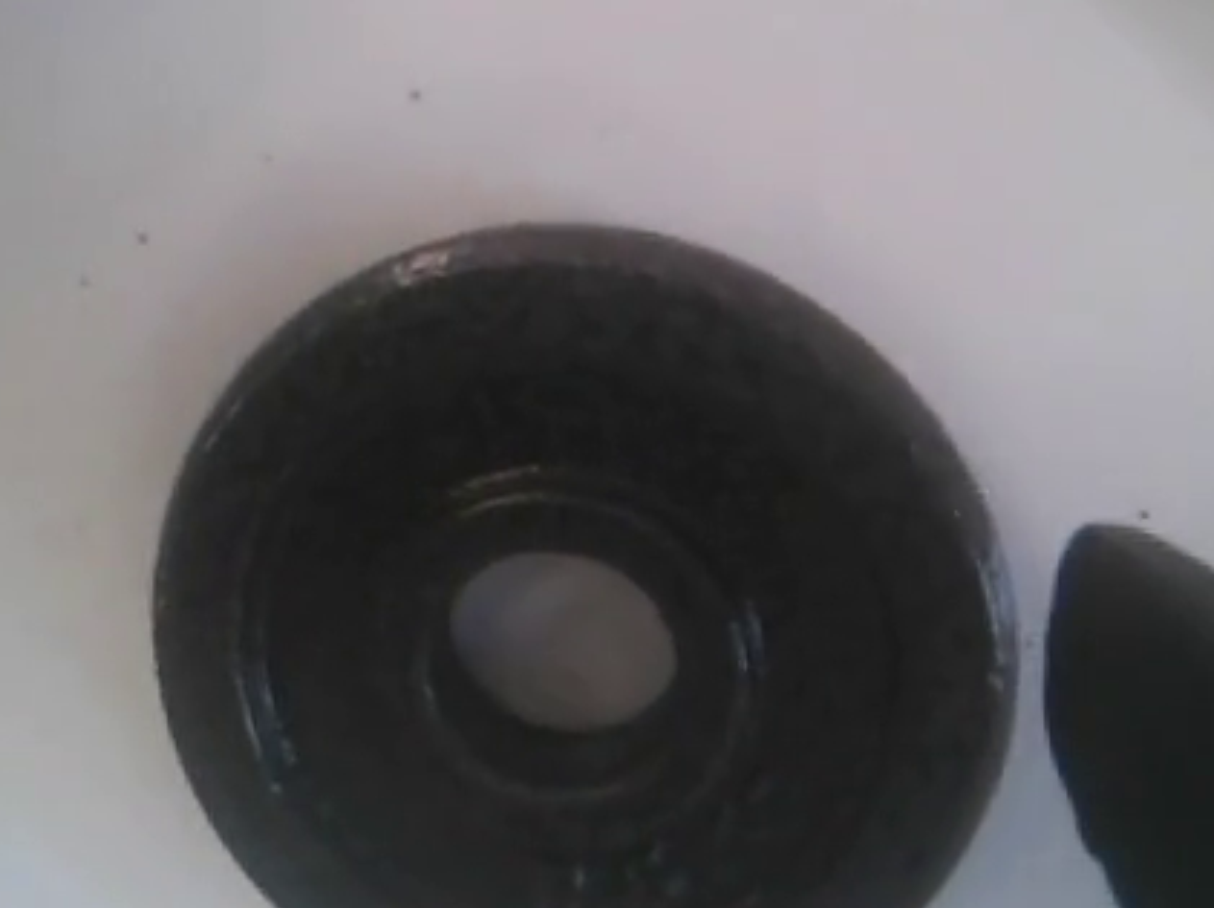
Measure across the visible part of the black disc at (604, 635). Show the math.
Physical span: about 8.8 cm
Opposite edges: (157, 635), (1010, 635)
Span in the image = 1010 - 157 = 853 px
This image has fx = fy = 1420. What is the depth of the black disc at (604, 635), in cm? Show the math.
Distance from the camera = focal length * physical span / span in the image = 1420 * 8.8 / 853 = 14.6 cm
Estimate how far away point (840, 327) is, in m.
0.145
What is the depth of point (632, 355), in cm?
14.0
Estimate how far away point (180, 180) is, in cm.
15.8
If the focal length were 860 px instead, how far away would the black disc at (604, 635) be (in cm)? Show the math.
Distance from the camera = focal length * physical span / span in the image = 860 * 8.8 / 853 = 8.9 cm
